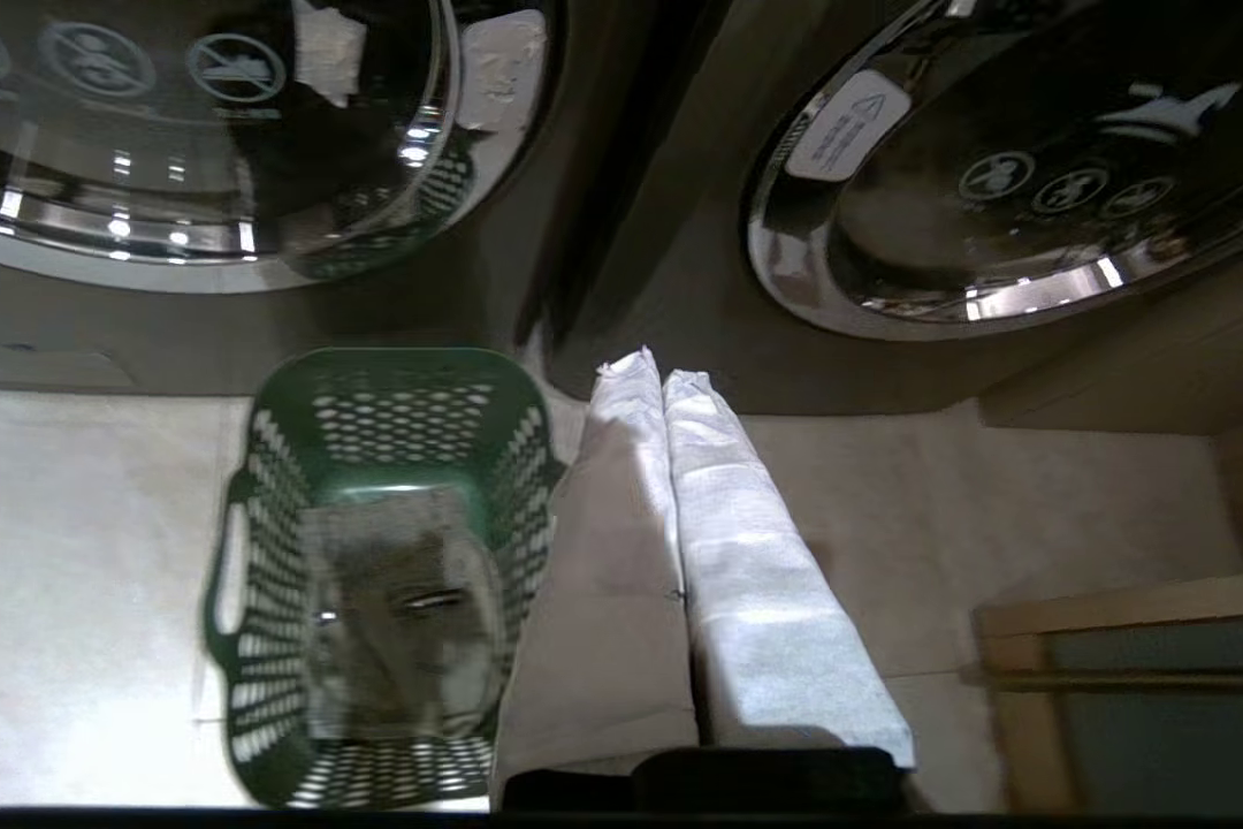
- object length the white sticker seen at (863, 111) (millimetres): 89
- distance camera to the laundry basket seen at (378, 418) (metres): 0.81
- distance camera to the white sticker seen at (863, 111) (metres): 0.50
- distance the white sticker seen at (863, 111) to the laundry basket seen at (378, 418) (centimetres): 56
